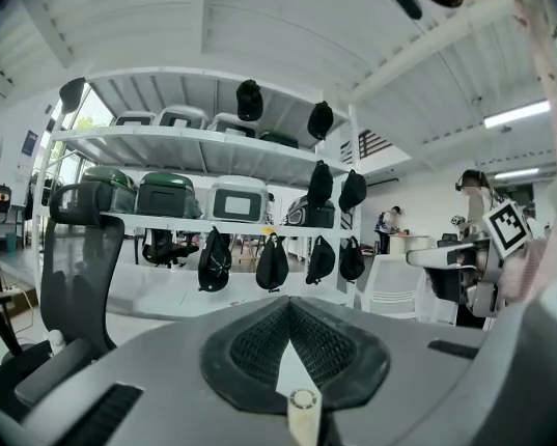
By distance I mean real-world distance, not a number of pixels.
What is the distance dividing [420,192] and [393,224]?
3.588 feet

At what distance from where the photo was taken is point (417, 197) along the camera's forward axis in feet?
10.25

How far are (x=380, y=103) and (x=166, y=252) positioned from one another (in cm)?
329.8

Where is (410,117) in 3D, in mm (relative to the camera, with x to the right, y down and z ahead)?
(2079, -1689, 1737)

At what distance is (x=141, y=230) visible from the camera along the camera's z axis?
5.507 ft

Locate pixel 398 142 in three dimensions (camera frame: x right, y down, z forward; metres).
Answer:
(2.095, -1.418, 2.140)

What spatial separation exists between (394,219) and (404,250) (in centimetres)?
86.8

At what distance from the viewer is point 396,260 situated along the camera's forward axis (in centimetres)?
85.7

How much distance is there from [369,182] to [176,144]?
5.00m

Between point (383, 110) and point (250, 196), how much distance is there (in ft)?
8.34

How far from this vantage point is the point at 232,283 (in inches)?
39.24

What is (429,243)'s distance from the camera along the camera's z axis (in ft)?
8.93

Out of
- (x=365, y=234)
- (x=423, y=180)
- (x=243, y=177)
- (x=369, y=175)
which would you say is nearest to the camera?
(x=243, y=177)

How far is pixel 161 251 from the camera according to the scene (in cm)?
138.8

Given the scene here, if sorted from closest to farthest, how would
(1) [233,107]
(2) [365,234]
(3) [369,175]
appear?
(1) [233,107] → (3) [369,175] → (2) [365,234]

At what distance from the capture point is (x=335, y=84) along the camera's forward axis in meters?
1.53

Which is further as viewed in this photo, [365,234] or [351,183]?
[365,234]

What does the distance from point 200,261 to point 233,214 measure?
278 mm

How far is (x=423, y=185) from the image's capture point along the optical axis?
2979mm

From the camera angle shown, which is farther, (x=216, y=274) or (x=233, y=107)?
(x=233, y=107)

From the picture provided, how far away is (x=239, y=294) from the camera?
2.766 ft

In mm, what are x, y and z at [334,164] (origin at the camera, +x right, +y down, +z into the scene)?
(336, -355, 879)

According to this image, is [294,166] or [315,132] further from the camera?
[294,166]
